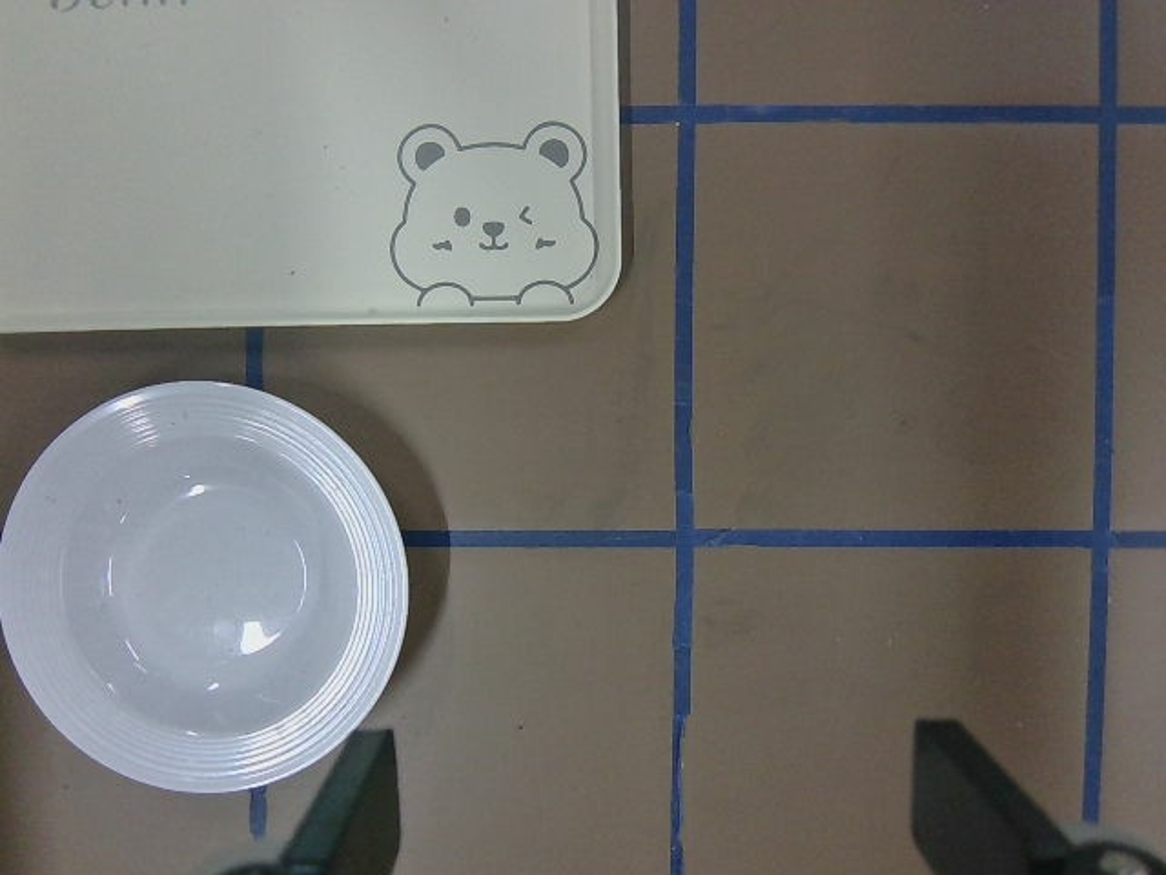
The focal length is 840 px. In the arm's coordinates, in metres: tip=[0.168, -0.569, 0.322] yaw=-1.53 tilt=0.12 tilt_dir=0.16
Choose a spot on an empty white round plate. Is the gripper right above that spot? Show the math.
Empty white round plate: at (201, 584)
Spot straight below the gripper: (619, 551)
Error right in the image ~ -0.240 m
Error up in the image ~ -0.013 m
Image right, in the arm's axes = (cos(yaw), sin(yaw)) = (cos(-1.53), sin(-1.53)) = (0.041, -0.999)
Image up, in the arm's axes = (-sin(yaw), cos(yaw)) = (0.999, 0.041)
Move = error right * image right + error up * image up = -0.240 * (0.041, -0.999) + (-0.013) * (0.999, 0.041) = (-0.023, 0.239) m
Target = tip + move = (0.168, -0.569) + (-0.023, 0.239) = (0.145, -0.330) m
Length of the move = sqrt((-0.023)**2 + 0.239**2) = 0.240 m
Lined up (within 0.02 m)? 0.240 >= 0.02, so no
